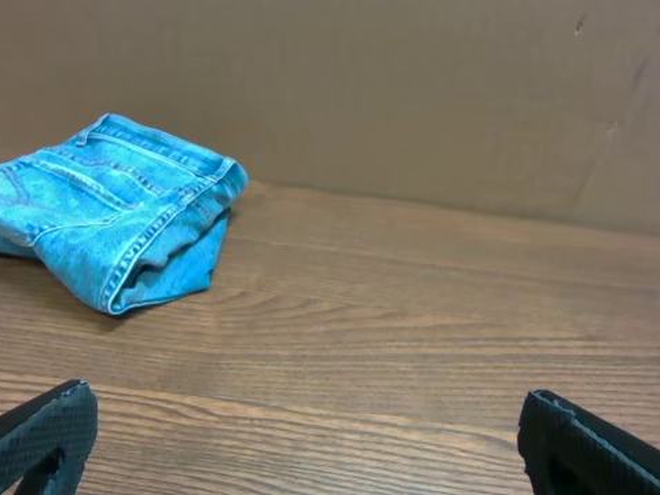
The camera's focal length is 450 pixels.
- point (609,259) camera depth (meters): 0.574
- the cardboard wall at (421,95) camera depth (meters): 0.552
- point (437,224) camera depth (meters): 0.579
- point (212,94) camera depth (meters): 0.547
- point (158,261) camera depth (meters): 0.347
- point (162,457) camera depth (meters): 0.251
